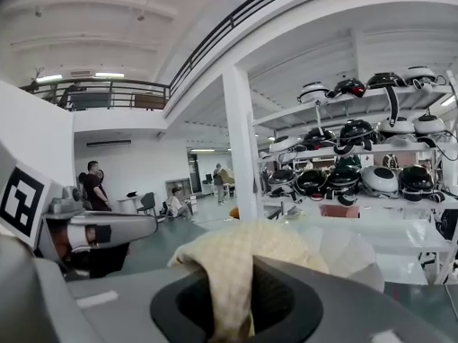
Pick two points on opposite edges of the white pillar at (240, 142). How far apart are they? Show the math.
Actual size ≈ 28.2 cm
Opposite edges: (230, 144), (255, 141)
Size in pixels = √((255 - 230)² + (144 - 141)²) = 25 px
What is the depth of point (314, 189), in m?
1.124
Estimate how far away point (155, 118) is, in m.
2.723
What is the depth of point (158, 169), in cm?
388.1
